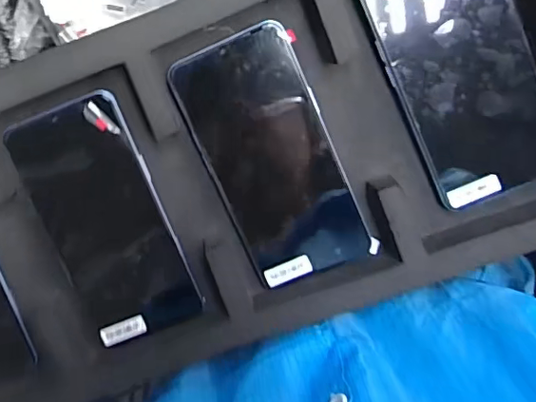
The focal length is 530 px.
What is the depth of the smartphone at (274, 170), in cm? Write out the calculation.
Edges: (223, 40), (318, 273)
True size across the view ≈ 15.8 cm
Size in the image = sqrt((318 - 223)^2 + (273 - 40)^2) = 252 px
Depth = focal length * true size / size in the image = 530 * 15.8 / 252 = 33.2 cm
